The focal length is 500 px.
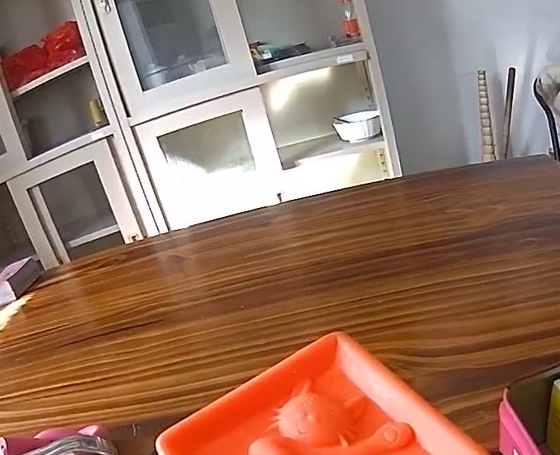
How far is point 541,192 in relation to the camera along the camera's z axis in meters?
0.539

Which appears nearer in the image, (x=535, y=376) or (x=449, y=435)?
(x=449, y=435)

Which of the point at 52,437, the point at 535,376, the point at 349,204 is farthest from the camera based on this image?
the point at 349,204

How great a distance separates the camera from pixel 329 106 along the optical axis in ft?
6.145

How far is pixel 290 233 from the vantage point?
0.611 m

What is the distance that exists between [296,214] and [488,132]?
57.93 inches

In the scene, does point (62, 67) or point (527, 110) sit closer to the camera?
point (62, 67)

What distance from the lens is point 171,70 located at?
62.31 inches

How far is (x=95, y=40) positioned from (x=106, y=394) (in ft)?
4.598

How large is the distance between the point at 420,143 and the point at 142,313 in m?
1.668

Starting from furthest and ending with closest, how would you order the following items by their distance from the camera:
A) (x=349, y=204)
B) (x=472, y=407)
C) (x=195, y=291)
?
1. (x=349, y=204)
2. (x=195, y=291)
3. (x=472, y=407)

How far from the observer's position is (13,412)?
40.1 cm

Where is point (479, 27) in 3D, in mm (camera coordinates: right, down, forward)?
(762, -838, 1785)

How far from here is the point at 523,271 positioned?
1.272ft

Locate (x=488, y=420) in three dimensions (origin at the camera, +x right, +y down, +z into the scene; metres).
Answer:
(0.118, 0.106, 0.249)

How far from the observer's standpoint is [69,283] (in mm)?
696

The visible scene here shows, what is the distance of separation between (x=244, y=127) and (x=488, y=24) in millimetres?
1074

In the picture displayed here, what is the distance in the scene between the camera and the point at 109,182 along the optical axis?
165.0 centimetres

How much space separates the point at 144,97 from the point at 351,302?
1334 mm

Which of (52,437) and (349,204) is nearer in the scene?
(52,437)

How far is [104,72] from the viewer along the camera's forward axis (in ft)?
4.949

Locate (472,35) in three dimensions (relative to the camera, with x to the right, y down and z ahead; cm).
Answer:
(73.7, -80.1, 179.7)

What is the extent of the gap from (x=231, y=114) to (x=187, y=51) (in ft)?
0.875
